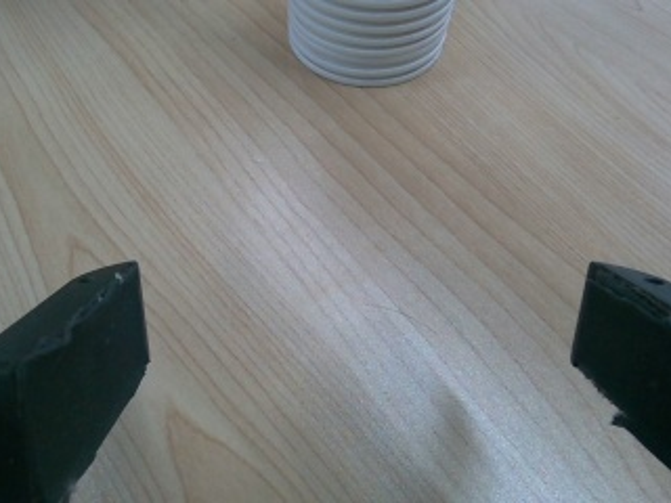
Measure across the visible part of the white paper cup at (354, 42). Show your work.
Actual span: about 6.8 cm
Opposite edges: (290, 42), (443, 42)
Span in pixels = 443 - 290 = 153 px
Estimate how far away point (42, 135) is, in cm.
18.6
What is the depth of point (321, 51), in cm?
19.1
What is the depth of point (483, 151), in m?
0.18
